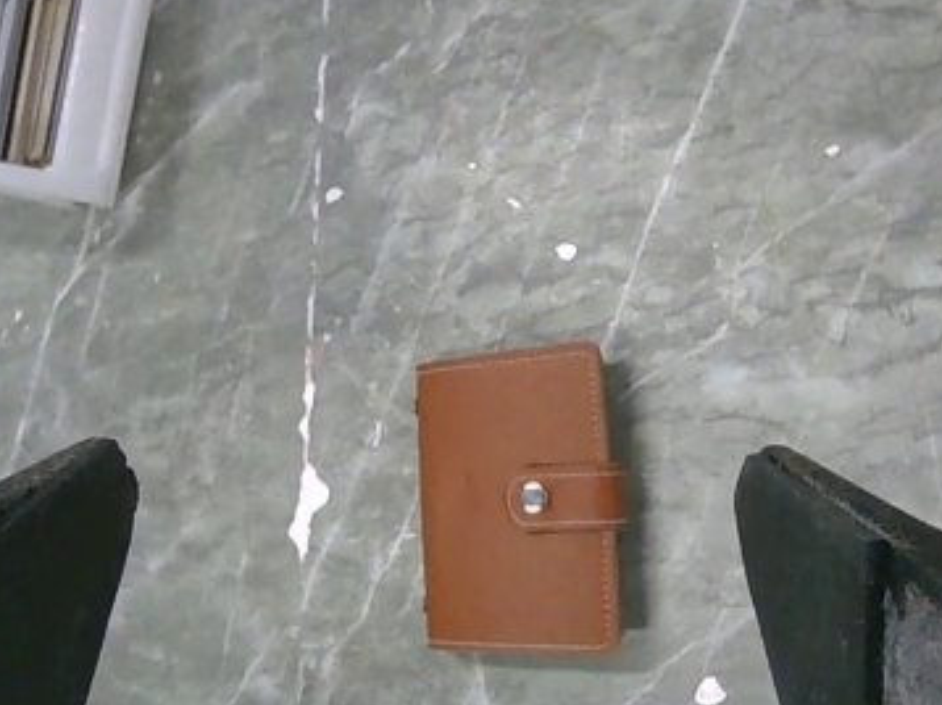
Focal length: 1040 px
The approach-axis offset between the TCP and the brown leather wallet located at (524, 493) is 10 centimetres.
